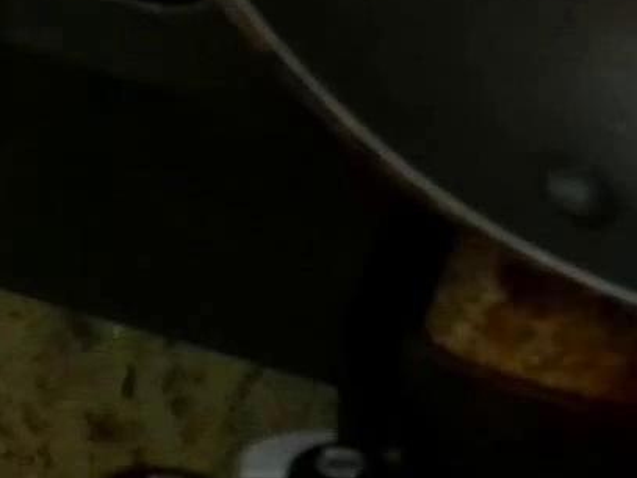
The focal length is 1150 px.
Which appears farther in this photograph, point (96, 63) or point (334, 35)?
point (96, 63)

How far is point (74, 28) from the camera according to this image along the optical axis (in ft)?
0.640

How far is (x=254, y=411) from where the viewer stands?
26.0 cm

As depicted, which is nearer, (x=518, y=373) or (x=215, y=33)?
(x=518, y=373)

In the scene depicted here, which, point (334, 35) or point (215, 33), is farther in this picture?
point (215, 33)

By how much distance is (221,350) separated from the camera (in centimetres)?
24.9

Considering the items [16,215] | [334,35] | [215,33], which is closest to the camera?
[334,35]

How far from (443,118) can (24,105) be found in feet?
0.403

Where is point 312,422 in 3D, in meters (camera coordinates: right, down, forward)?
(-0.001, 0.042, 0.260)

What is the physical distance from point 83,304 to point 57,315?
1.3 cm

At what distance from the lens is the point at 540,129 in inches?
5.56

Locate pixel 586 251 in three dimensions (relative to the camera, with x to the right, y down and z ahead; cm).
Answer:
(3.1, 0.2, 13.2)

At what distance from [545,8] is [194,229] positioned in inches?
4.26

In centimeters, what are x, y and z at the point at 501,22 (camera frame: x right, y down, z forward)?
(2.3, -2.7, 14.6)

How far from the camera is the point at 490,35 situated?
0.144 m

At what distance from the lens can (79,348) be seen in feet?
0.851

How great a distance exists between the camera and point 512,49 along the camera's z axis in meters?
0.145

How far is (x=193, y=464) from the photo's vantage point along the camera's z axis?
0.267 m

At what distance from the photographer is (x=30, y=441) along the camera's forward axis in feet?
0.885

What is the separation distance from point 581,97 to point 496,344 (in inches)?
1.32

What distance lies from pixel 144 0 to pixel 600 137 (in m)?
0.086

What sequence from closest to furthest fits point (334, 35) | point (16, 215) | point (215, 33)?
point (334, 35), point (215, 33), point (16, 215)

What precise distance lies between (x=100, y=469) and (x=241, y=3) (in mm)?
174
